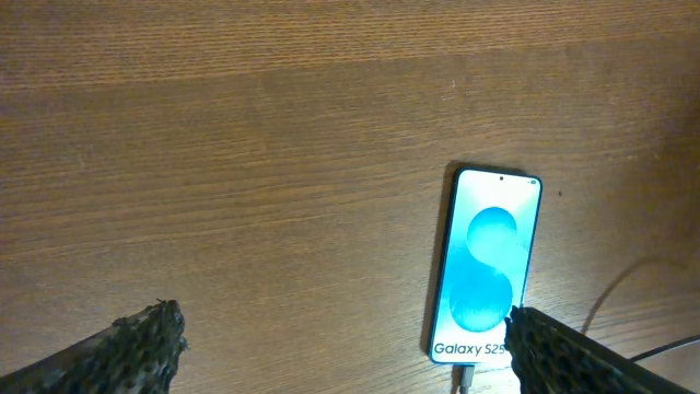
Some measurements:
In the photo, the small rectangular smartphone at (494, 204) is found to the right of the gripper.
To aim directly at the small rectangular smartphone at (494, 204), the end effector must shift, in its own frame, down.
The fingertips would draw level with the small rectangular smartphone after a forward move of 17.8 centimetres.
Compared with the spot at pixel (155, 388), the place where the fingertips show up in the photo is higher.
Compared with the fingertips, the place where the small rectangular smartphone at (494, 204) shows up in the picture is higher.
